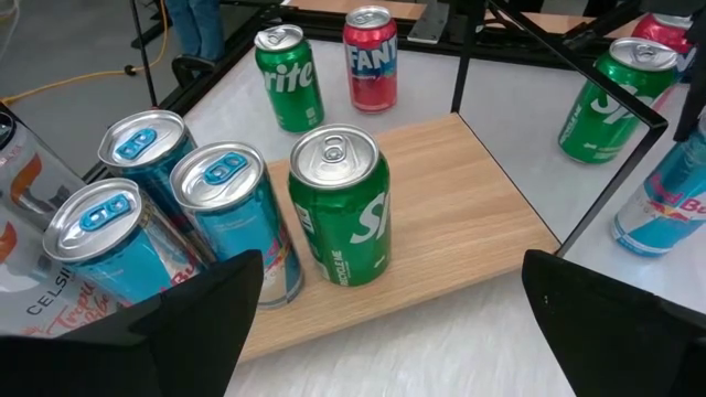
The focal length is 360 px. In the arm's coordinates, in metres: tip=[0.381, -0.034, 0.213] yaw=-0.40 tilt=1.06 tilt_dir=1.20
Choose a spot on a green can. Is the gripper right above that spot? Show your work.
Green can: pixel (335, 204)
Where the gripper would land: below the picture
Error right in the picture ≈ -0.025 m
Error up in the picture ≈ 0.076 m
Picture right, in the arm's axes = (cos(yaw), sin(yaw)) = (cos(-0.40), sin(-0.40)) = (0.921, -0.389)
Picture up, in the arm's axes = (-sin(yaw), cos(yaw)) = (0.389, 0.921)
Move = error right * picture right + error up * picture up = -0.025 * (0.921, -0.389) + 0.076 * (0.389, 0.921) = (0.007, 0.080) m
Target = tip + move = (0.381, -0.034) + (0.007, 0.080) = (0.388, 0.046) m
Length of the move = sqrt(0.007^2 + 0.080^2) = 0.080 m
Lined up (within 0.02 m)? 0.080 >= 0.02, so no
